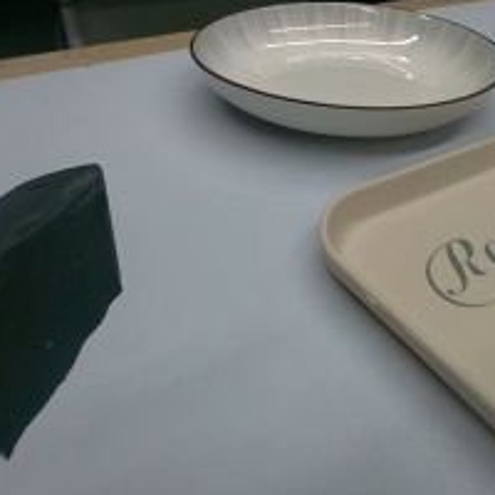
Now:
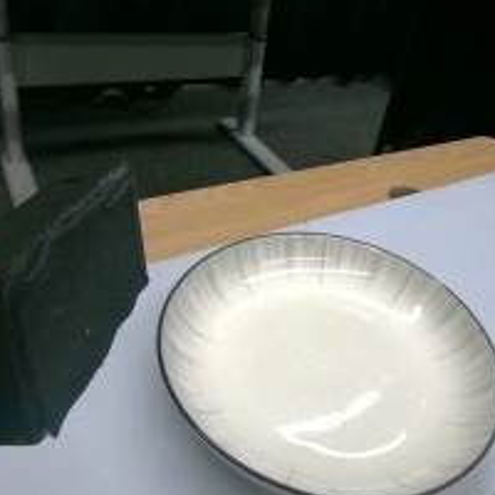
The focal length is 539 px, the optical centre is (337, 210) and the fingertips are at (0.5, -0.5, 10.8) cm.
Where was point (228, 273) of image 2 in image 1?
[256, 33]
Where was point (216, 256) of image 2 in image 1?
[242, 13]
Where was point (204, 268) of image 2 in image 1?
[232, 20]
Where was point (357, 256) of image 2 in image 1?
[374, 19]
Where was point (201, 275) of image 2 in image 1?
[230, 27]
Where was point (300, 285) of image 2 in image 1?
[325, 51]
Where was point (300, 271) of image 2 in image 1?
[324, 40]
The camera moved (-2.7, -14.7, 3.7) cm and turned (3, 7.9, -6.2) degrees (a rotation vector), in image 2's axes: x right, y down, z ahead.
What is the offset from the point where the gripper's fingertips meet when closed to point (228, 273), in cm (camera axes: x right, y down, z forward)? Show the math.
Match in image 1: (256, 33)
Lens distortion: small
With the camera's turn undone = (256, 33) rotated by (-3, -7.9, 6.2) degrees = (199, 47)
Shift in y = 47 - 273 = -226 px
Pixels from centre = 47 - 210 = -163 px
Depth = (focal length · move down - pixels from centre · move ahead) / shift = (539 · (-14.7) - (-163) · 3.7) / (-226) = (-7923.3 - (-603.1)) / (-226) = -7320.2 / (-226) = 32.4 cm
Right of the camera = (x - centre x) · depth / focal length = (228 - 337) · 32.4 / 539 = -6.6 cm
Down from the camera = (y - centre y) · depth / focal length = (273 - 210) · 32.4 / 539 = 3.8 cm
Offset = (right, down, depth) - fingertips = (-6.6, 3.8, 32.4) - (0.5, -0.5, 10.8) = (-7.1, 4.3, 21.6) cm
Is that point where the fingertips would close? no
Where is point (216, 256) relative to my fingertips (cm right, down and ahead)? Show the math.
Match in image 1: (242, 13)
Lens distortion: small
With the camera's turn undone = (242, 13) rotated by (-3, -7.9, 6.2) degrees = (187, 26)
Shift in y = 26 - 256 = -230 px
Pixels from centre = 26 - 210 = -184 px
Depth = (focal length · move down - pixels from centre · move ahead) / shift = (539 · (-14.7) - (-184) · 3.7) / (-230) = (-7923.3 - (-680.8)) / (-230) = -7242.5 / (-230) = 31.5 cm
Right of the camera = (x - centre x) · depth / focal length = (216 - 337) · 31.5 / 539 = -7.1 cm
Down from the camera = (y - centre y) · depth / focal length = (256 - 210) · 31.5 / 539 = 2.7 cm
Offset = (right, down, depth) - fingertips = (-7.1, 2.7, 31.5) - (0.5, -0.5, 10.8) = (-7.6, 3.2, 20.7) cm
Is that point where the fingertips would close? no
